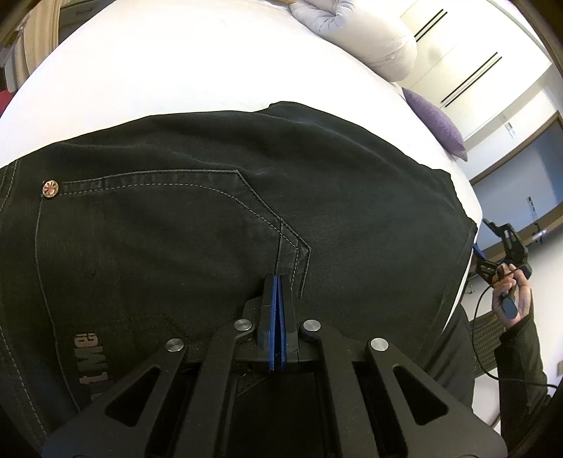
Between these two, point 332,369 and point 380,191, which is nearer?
point 332,369

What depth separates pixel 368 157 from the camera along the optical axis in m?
0.206

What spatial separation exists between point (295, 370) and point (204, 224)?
0.306 ft

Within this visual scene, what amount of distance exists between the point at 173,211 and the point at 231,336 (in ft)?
0.269

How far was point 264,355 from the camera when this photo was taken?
0.217ft

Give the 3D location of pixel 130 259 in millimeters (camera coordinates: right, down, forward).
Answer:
(-80, 16, 98)

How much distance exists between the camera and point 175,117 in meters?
0.145

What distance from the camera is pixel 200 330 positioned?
9.8 centimetres

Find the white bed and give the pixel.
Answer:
[197, 70]

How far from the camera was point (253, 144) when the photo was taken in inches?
6.41

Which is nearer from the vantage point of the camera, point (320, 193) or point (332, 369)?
point (332, 369)

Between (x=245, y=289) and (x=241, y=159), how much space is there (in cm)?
9.3

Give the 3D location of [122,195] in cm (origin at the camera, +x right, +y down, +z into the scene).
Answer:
(-9.5, -2.1, 10.9)

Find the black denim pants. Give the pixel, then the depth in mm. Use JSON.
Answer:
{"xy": [197, 226], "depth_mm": 122}

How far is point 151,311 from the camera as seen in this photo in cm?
9.3

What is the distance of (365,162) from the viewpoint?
20.3 cm

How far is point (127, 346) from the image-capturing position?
0.080 meters

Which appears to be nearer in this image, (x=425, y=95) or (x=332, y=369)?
(x=332, y=369)

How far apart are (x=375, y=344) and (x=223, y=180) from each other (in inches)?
4.95
